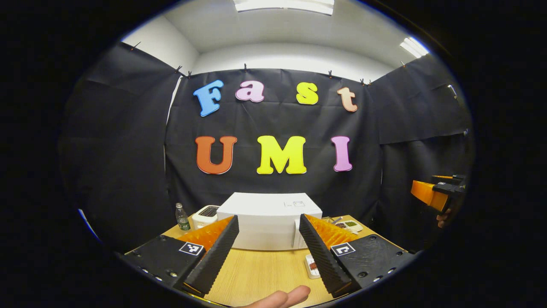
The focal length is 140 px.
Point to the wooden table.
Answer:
(256, 273)

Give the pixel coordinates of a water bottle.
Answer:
(182,217)

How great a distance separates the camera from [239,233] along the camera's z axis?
0.424 m

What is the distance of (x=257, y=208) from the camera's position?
48.2 centimetres

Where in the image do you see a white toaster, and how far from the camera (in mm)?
[205, 215], 506 mm

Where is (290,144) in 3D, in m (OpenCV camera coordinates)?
(0.130, -0.090, 0.908)

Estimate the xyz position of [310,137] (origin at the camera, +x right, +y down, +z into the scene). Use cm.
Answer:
(27.2, -14.6, 90.5)

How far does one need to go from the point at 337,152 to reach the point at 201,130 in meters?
0.977

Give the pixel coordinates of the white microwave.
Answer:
(269, 222)

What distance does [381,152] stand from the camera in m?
0.849

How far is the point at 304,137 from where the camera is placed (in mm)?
910

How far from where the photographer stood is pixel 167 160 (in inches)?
30.53

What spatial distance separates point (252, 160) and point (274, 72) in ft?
2.729

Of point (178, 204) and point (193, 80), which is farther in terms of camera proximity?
point (193, 80)

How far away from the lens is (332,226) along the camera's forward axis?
110 millimetres

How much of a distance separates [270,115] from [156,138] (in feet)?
2.779

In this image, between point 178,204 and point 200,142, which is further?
point 200,142

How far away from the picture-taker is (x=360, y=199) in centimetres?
83.6

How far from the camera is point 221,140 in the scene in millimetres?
880

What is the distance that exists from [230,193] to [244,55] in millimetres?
1409

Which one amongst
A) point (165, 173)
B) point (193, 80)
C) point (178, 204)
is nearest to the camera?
point (178, 204)
